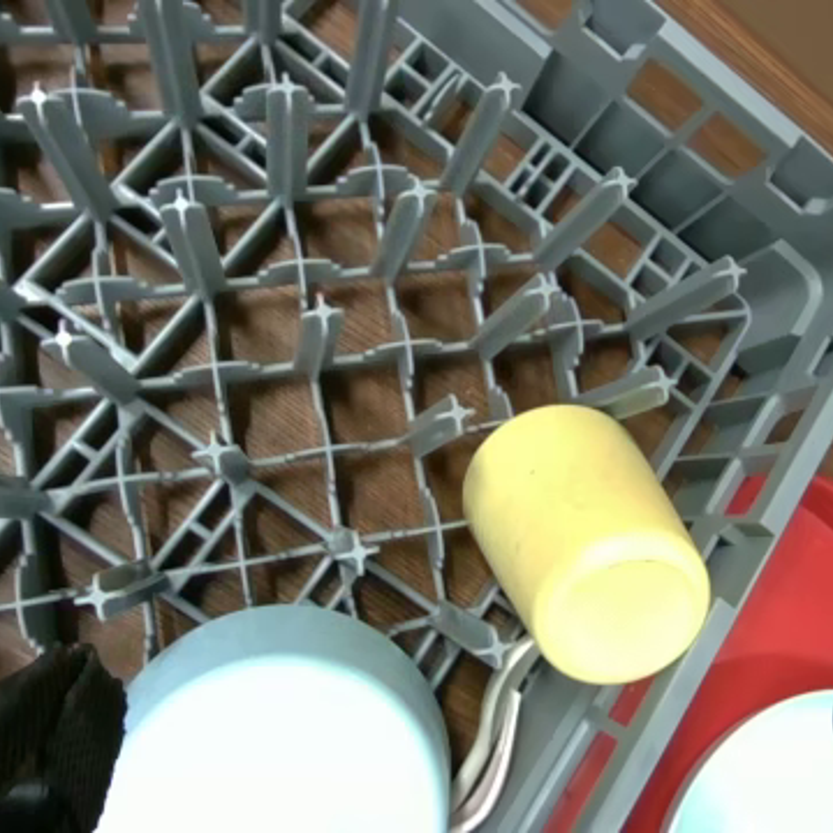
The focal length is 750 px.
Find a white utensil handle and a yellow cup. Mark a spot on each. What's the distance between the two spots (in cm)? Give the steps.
White utensil handle: at (491, 713), depth ≈ 27.8 cm
Yellow cup: at (586, 544), depth ≈ 22.3 cm
Difference in the image plane ≈ 7.7 cm
Depth difference = 27.8 − 22.3 = 5.5 cm
Straight-line distance = √(difference in the image plane² + depth difference²) = √(7.7² + 5.5²) = 9.5 cm
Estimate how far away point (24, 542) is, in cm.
27.5
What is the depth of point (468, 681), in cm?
31.5
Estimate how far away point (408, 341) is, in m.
0.32
